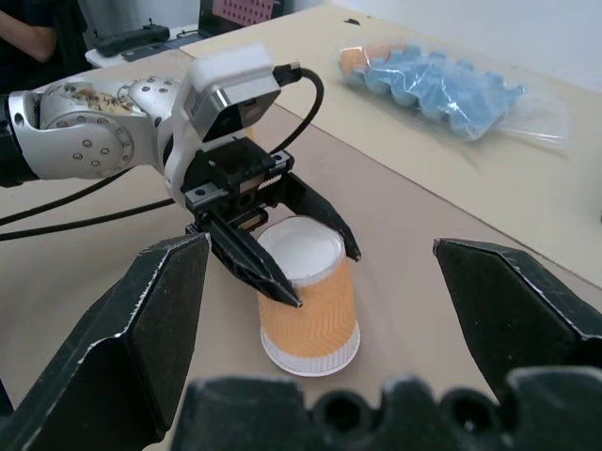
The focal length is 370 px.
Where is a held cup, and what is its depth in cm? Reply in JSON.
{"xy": [306, 305], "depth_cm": 21.7}
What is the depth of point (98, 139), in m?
0.250
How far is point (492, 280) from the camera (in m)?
0.077
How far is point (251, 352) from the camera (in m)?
0.265
